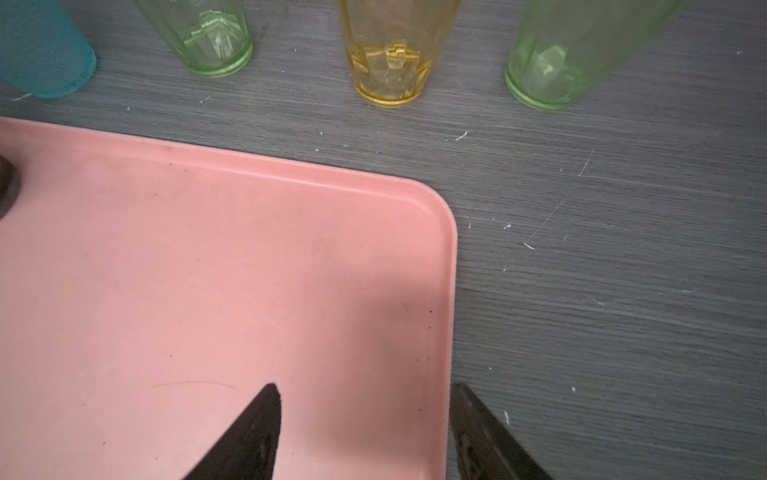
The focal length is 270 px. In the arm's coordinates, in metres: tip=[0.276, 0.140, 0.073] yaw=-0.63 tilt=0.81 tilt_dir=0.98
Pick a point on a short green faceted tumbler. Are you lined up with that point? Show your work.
Short green faceted tumbler: at (576, 37)
Spot straight below the gripper: (370, 375)
Offset right in the image ≈ 0.125 m
Offset up in the image ≈ 0.174 m
Image right, in the arm's axes = (cos(yaw), sin(yaw)) = (cos(-0.63), sin(-0.63)) = (0.808, -0.589)
Image up, in the arm's axes = (-sin(yaw), cos(yaw)) = (0.589, 0.808)
Move = offset right * image right + offset up * image up = 0.125 * (0.808, -0.589) + 0.174 * (0.589, 0.808) = (0.203, 0.067) m
New position = tip + move = (0.276, 0.140) + (0.203, 0.067) = (0.479, 0.207) m
Length of the move = sqrt(0.203^2 + 0.067^2) = 0.214 m
Lined up (within 0.02 m)? 0.214 >= 0.02, so no
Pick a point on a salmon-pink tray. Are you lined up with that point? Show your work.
Salmon-pink tray: at (201, 274)
Spot straight below the gripper: (370, 375)
Offset right in the image ≈ -0.105 m
Offset up in the image ≈ 0.054 m
Image right, in the arm's axes = (cos(yaw), sin(yaw)) = (cos(-0.63), sin(-0.63)) = (0.808, -0.589)
Image up, in the arm's axes = (-sin(yaw), cos(yaw)) = (0.589, 0.808)
Move = offset right * image right + offset up * image up = -0.105 * (0.808, -0.589) + 0.054 * (0.589, 0.808) = (-0.053, 0.105) m
New position = tip + move = (0.276, 0.140) + (-0.053, 0.105) = (0.223, 0.245) m
Length of the move = sqrt((-0.053)^2 + 0.105^2) = 0.118 m
Lined up (within 0.02 m)? 0.118 >= 0.02, so no
